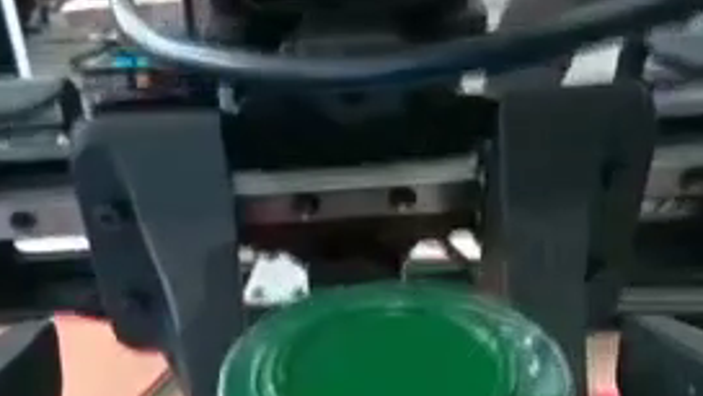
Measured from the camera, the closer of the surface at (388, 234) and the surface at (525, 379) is the surface at (525, 379).
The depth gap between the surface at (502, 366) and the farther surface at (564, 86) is 2.0 in.
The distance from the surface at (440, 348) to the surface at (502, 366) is 0.3 in.
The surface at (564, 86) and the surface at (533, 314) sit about 1.7 in from each other.
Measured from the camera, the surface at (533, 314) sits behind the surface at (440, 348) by 1.1 in.
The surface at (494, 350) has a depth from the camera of 4.3 in.
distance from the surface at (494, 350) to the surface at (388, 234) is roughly 3.1 in
